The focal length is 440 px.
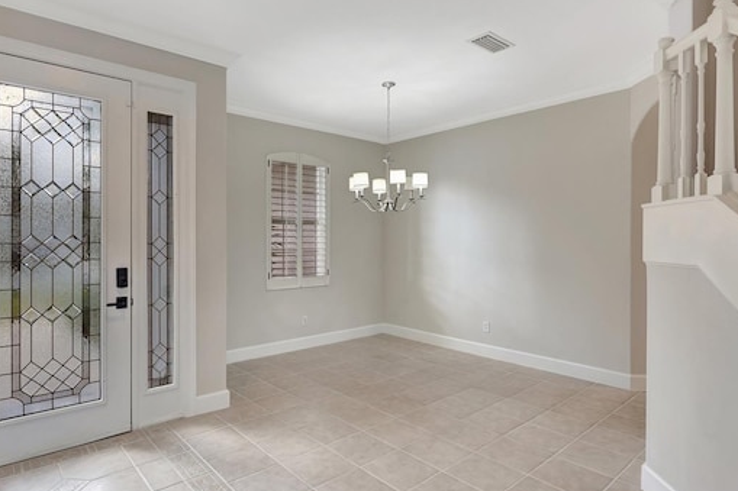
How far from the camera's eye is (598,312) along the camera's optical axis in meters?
4.60

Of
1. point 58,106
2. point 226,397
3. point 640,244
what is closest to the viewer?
point 58,106

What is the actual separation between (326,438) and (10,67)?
10.7ft

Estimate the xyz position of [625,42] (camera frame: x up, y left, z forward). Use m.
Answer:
(1.60, -2.02, 3.57)

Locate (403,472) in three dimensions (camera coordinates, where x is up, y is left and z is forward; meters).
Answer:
(-1.41, -0.21, 2.74)

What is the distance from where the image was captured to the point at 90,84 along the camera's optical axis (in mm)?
2940

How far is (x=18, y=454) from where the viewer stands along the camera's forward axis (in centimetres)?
268

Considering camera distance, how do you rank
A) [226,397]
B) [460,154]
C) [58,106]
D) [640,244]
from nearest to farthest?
[58,106], [226,397], [640,244], [460,154]

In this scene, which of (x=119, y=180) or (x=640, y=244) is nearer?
(x=119, y=180)

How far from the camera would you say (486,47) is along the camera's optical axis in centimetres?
355

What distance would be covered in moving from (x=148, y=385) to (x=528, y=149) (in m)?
4.51

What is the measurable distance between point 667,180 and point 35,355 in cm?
402

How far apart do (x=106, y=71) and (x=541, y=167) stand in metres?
4.30

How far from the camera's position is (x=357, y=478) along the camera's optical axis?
2.65 metres

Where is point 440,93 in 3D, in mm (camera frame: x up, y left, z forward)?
(1606, -739, 4652)

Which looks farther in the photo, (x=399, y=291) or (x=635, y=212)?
(x=399, y=291)

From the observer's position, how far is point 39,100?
9.06 ft

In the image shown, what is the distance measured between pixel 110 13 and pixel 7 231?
1.62 m

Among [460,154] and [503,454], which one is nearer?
[503,454]

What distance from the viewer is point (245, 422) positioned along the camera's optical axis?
3.42 meters

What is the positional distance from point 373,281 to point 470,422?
330cm

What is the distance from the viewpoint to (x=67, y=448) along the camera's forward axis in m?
2.87

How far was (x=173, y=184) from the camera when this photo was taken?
11.0 ft
